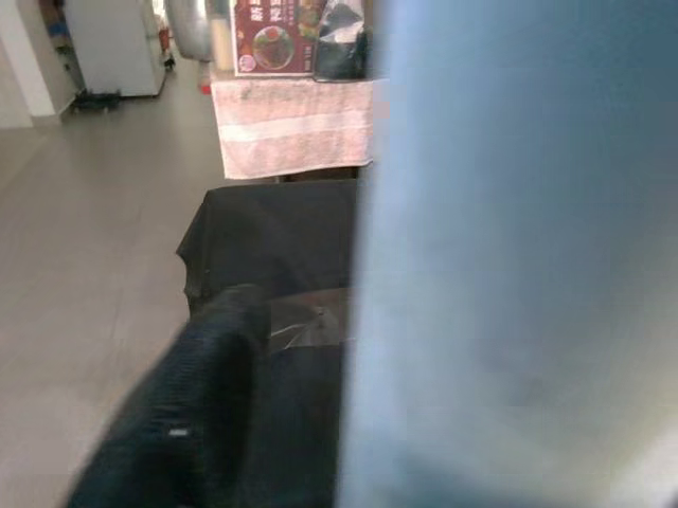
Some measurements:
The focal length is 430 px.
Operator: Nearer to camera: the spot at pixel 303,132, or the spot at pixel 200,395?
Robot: the spot at pixel 200,395
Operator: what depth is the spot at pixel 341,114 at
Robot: 850 millimeters
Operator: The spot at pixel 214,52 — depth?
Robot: 794 millimeters
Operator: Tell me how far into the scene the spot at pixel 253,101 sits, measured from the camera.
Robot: 788 millimeters
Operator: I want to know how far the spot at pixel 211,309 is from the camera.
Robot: 84 millimeters
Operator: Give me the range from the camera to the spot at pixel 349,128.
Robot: 869 millimeters
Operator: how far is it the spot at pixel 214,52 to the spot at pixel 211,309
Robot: 831 millimeters
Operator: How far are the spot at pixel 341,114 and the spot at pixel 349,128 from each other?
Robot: 33 millimeters
